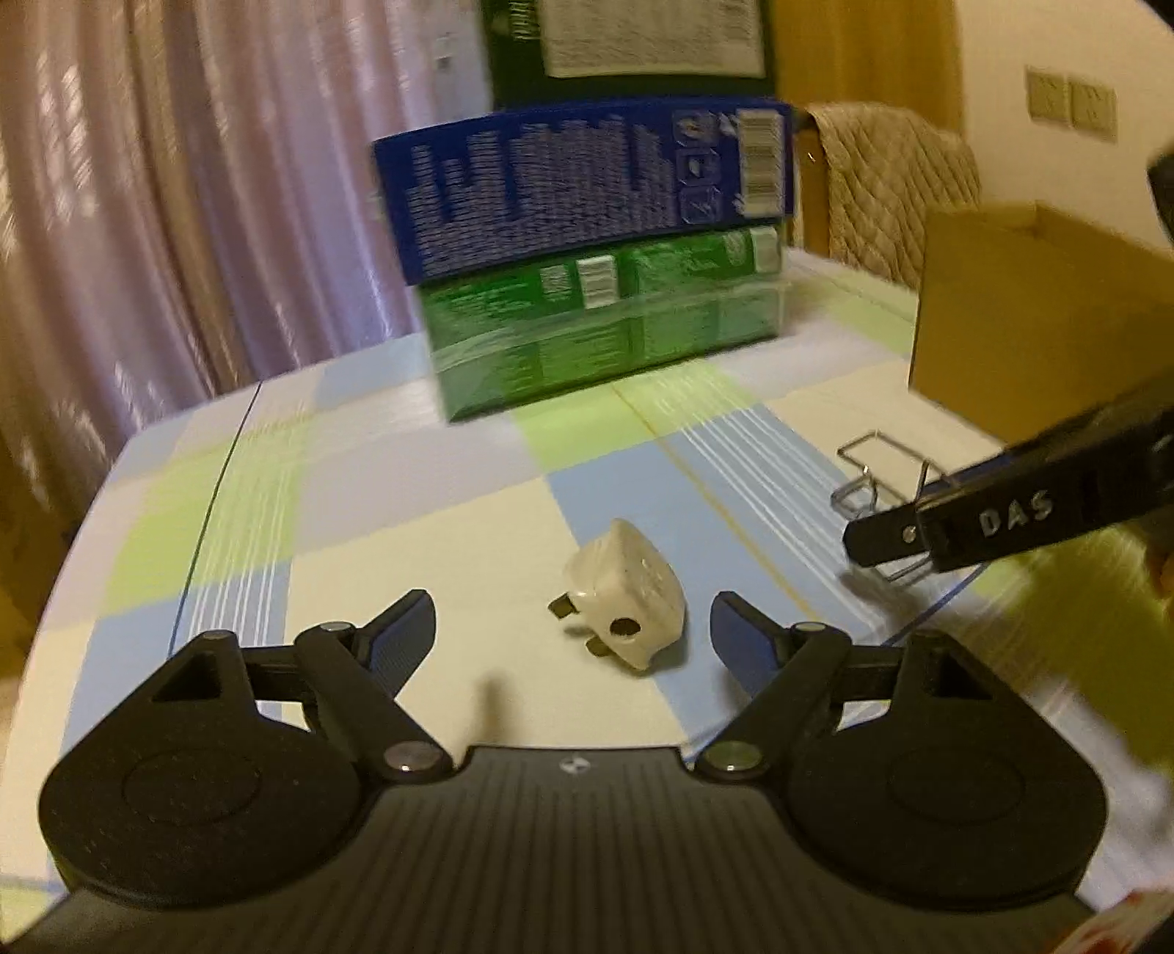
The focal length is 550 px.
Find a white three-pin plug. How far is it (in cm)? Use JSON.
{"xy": [628, 602], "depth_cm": 17.0}
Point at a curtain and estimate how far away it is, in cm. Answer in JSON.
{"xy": [147, 221], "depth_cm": 85.4}
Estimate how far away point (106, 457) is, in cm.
106.8
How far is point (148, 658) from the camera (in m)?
0.205
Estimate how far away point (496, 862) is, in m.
0.044
